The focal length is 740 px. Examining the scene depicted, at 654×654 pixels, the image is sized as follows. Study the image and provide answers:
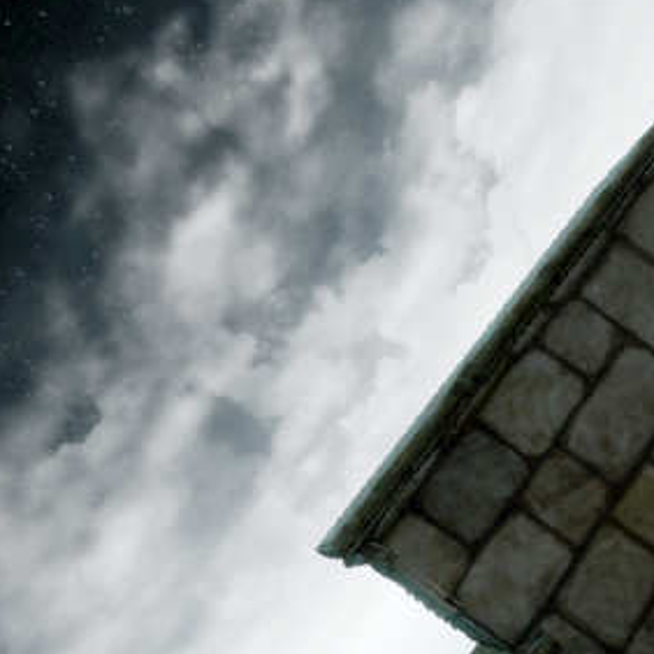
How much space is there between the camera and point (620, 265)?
122 inches

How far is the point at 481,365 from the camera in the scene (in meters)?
2.91

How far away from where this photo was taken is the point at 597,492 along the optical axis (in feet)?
8.85

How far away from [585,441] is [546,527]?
39 cm

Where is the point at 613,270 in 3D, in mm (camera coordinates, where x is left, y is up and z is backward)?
(-1220, 239, -3092)

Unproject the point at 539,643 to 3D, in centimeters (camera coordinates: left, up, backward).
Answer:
(-77, -114, -246)

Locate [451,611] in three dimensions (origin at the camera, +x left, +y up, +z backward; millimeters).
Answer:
(-482, -1098, -2703)

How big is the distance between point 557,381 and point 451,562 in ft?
2.82

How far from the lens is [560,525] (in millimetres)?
2657

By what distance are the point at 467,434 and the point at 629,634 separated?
98 cm

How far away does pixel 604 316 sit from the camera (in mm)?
3009

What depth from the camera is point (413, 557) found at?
8.70ft

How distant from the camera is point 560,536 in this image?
8.66 feet

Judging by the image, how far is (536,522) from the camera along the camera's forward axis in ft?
8.75

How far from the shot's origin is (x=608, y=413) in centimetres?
283
